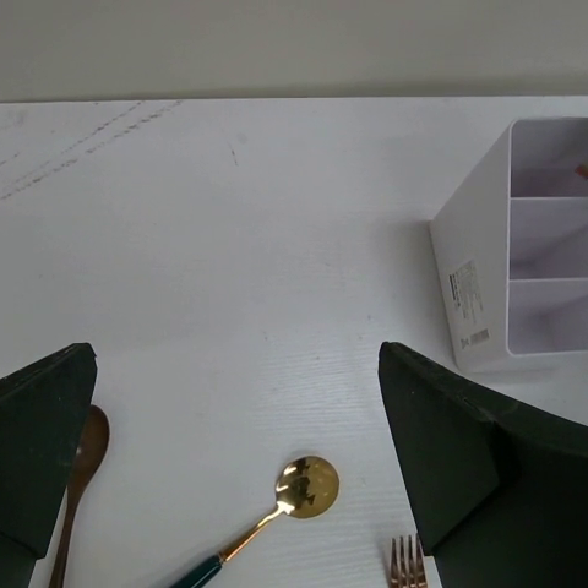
### When laying out callouts, which side of the gold spoon at x=306, y=484, right or left, is farther from the gripper?
Right.

### Looking at a see-through print of this image from behind, is the brown spoon at x=94, y=437 to the right or left of the gold spoon at x=306, y=484?
Right.

### If air were blown at the white organiser at x=533, y=238 from the outside inward toward the photo's middle, which way would the white organiser at x=533, y=238 be pushed, right or left?
Left.

